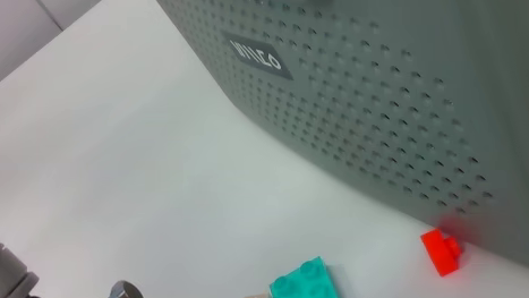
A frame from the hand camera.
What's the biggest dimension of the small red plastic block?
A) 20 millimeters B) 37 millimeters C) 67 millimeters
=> A
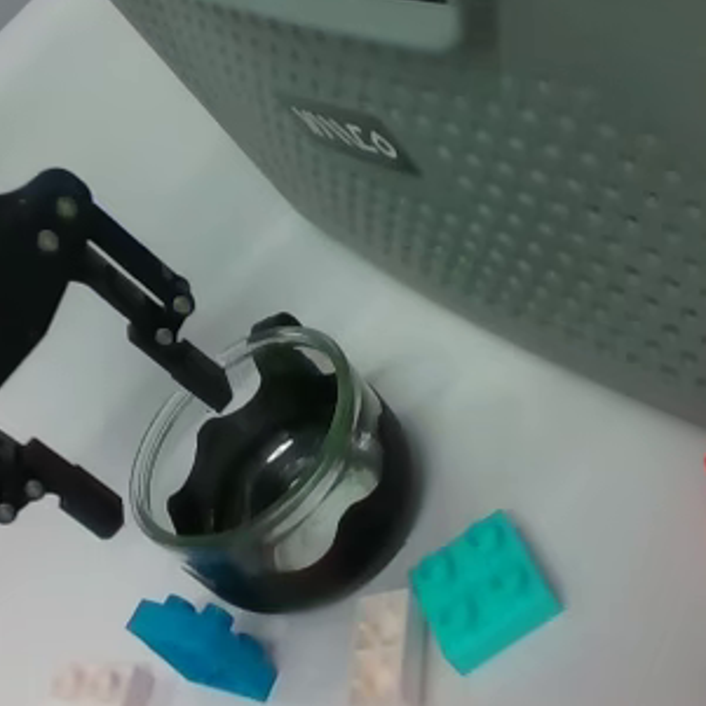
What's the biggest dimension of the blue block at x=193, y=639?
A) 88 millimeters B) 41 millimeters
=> B
